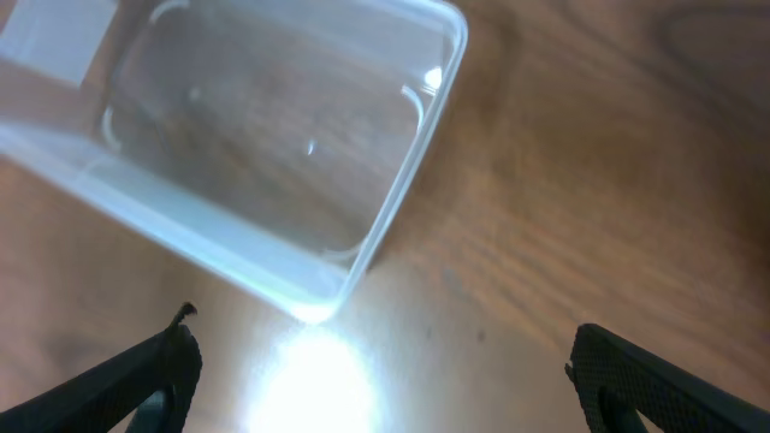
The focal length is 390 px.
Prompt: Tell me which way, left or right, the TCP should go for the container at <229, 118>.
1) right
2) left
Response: 2)

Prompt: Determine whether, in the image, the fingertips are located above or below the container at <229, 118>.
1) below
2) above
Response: 1)

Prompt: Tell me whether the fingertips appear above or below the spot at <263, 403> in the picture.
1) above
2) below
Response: 1)

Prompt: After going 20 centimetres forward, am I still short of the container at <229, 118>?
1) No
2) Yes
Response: 2)

